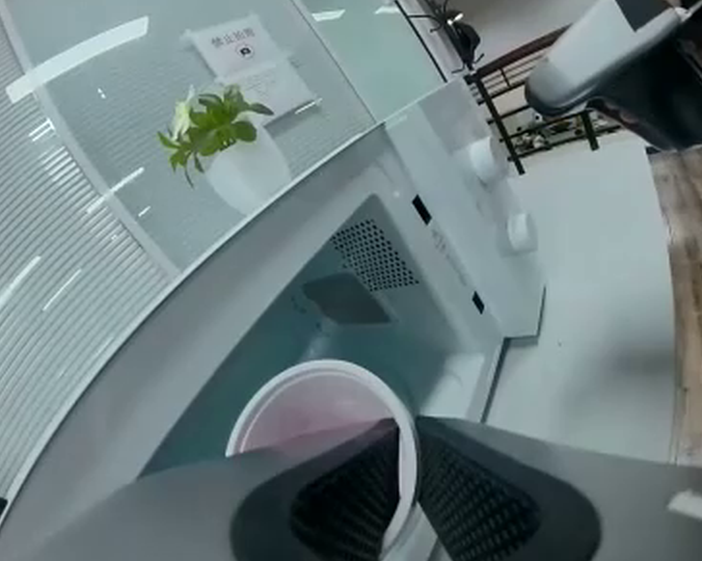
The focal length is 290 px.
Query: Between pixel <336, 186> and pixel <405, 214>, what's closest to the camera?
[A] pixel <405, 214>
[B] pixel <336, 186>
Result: B
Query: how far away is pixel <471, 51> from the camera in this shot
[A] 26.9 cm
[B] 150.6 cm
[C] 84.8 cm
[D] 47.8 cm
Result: B
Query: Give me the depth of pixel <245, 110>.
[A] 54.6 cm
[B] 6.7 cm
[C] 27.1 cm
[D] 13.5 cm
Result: C
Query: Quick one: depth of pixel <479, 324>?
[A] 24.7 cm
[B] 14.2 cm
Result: A
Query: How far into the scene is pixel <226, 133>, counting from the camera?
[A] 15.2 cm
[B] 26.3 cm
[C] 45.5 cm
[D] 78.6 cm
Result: B
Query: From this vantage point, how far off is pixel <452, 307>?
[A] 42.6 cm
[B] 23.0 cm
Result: B
